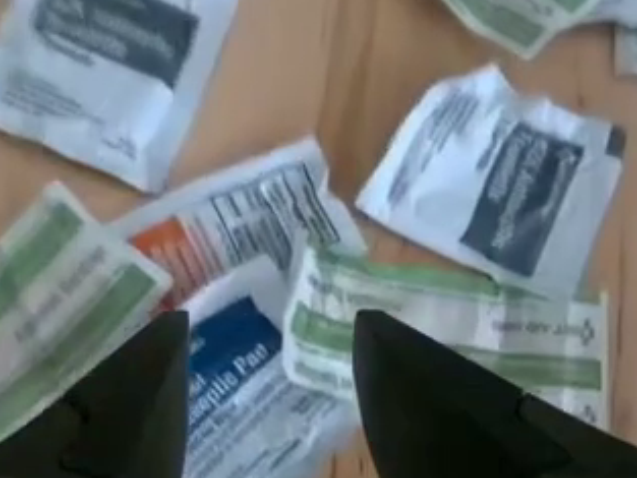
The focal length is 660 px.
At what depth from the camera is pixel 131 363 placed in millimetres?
81

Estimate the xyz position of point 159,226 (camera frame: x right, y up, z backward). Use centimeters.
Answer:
(-3.5, 0.3, -14.3)

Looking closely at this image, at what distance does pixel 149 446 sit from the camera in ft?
0.230

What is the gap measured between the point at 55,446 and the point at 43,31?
114mm

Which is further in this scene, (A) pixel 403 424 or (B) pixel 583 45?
(B) pixel 583 45

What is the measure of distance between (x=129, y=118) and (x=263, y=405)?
7.0 cm

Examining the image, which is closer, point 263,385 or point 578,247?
point 263,385

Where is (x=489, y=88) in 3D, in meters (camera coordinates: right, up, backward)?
(0.041, 0.037, -0.170)

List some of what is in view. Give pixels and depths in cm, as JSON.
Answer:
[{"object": "white-and-blue packet", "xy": [237, 389], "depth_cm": 14.0}]

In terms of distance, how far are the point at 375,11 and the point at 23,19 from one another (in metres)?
0.086

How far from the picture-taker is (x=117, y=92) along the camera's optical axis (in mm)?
146

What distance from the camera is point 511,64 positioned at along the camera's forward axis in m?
0.176

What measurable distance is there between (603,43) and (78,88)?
136 mm

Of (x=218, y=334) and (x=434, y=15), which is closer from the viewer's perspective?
(x=218, y=334)

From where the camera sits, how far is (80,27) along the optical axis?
0.479 feet

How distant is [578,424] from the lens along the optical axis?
2.85 inches

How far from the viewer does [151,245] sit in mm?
142

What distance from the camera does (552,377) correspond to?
0.163 m
